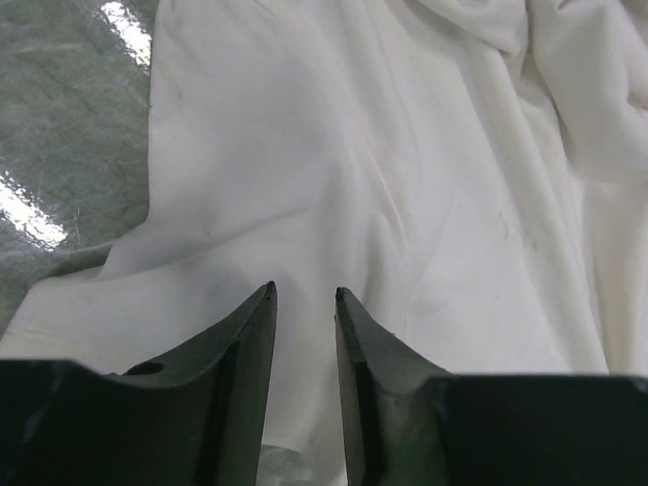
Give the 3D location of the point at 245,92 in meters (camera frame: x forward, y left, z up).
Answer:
(0.168, 0.032, 0.062)

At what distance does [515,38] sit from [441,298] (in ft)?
0.46

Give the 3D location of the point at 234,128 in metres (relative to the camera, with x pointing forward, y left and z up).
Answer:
(0.171, 0.038, 0.048)

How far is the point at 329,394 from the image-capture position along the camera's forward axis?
8.10 inches

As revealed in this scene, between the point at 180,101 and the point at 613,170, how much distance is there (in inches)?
9.24

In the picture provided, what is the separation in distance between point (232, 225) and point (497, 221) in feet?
0.51

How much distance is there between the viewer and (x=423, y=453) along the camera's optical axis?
35 mm

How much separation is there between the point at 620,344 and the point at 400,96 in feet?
0.92

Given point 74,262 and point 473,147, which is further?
point 473,147

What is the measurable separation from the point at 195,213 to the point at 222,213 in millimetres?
11

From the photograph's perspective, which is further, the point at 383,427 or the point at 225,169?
the point at 225,169

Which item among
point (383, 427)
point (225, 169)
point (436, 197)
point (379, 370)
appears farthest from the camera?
point (436, 197)

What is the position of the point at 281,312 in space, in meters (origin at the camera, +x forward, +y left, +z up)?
(0.194, 0.020, -0.033)

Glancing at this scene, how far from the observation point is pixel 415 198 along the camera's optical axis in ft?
0.69

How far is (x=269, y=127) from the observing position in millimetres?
176

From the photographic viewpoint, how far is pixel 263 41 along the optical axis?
0.16 metres

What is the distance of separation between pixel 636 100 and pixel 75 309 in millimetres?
271

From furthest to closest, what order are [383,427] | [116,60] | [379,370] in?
[116,60]
[379,370]
[383,427]

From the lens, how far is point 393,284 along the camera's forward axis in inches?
8.08

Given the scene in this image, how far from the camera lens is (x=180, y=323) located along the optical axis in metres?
0.17

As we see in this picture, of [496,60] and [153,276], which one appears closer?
[153,276]

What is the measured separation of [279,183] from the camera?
0.18 meters

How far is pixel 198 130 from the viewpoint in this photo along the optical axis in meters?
0.17
